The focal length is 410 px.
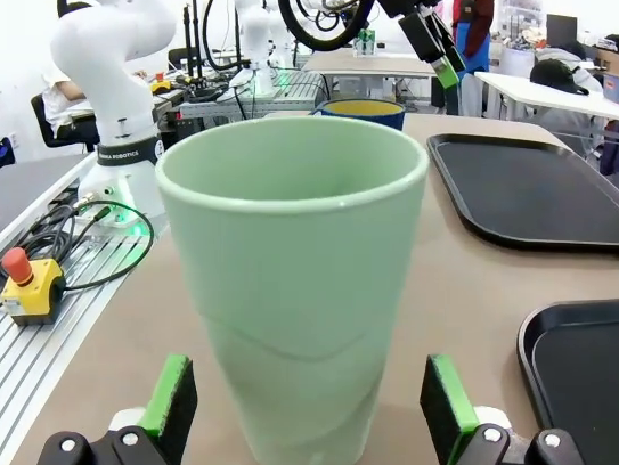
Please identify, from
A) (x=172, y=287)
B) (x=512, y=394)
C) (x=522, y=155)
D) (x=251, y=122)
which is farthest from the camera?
(x=522, y=155)

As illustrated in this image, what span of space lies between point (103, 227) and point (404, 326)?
0.594m

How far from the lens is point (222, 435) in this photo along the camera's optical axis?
210 millimetres

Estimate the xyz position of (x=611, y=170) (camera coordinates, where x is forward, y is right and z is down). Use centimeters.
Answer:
(274.0, 250.2, -53.8)

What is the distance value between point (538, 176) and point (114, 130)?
678 mm

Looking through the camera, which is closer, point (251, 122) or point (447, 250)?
point (251, 122)

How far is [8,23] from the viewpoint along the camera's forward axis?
2.403m

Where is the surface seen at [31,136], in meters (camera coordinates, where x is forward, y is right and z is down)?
(2.902, -2.390, -0.843)

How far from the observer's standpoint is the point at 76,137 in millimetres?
2175

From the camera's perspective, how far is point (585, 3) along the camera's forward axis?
11.021 feet

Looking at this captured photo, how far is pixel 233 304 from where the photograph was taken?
11.4 cm

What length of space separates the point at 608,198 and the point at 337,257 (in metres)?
0.542

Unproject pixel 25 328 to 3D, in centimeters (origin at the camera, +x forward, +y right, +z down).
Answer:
(48.2, -41.0, 13.5)

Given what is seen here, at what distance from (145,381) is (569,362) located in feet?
0.940

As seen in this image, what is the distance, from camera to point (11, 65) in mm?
2550

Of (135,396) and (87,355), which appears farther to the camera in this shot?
(87,355)

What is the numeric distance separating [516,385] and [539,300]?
10.0 cm

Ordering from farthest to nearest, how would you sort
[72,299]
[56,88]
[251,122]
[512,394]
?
[56,88]
[72,299]
[512,394]
[251,122]

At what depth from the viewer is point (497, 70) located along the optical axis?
11.927 feet

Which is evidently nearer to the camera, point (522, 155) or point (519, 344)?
point (519, 344)

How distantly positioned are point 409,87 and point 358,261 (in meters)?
3.780

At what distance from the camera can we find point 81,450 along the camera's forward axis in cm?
7.7

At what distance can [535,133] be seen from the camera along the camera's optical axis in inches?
28.74
